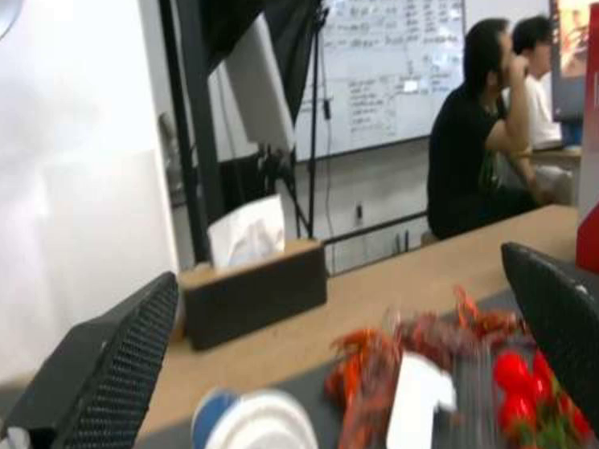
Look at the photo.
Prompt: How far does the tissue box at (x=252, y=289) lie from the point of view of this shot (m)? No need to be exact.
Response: approximately 0.59 metres

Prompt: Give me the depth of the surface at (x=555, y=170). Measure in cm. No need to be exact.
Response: approximately 174 centimetres

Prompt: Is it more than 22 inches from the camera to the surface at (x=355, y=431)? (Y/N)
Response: N

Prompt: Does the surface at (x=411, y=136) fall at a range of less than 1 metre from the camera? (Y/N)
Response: N

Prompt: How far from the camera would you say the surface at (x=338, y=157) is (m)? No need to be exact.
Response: approximately 2.95 metres

